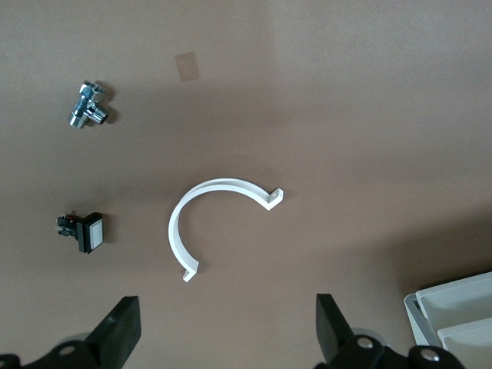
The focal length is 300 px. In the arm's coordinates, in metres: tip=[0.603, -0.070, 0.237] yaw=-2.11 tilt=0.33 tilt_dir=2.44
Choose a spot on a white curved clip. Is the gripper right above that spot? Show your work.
White curved clip: at (176, 211)
Where the gripper would land: (250, 159)
Offset right in the image: about -0.100 m
Offset up in the image: about -0.067 m
Image right, in the arm's axes = (cos(yaw), sin(yaw)) = (cos(-2.11), sin(-2.11)) = (-0.513, -0.858)
Image up, in the arm's axes = (-sin(yaw), cos(yaw)) = (0.858, -0.513)
Move = offset right * image right + offset up * image up = -0.100 * (-0.513, -0.858) + (-0.067) * (0.858, -0.513) = (-0.006, 0.120) m
Goal = tip + move = (0.603, -0.070) + (-0.006, 0.120) = (0.597, 0.050) m
Length of the move = sqrt((-0.006)^2 + 0.120^2) = 0.120 m
Lined up (within 0.02 m)? 0.120 >= 0.02, so no
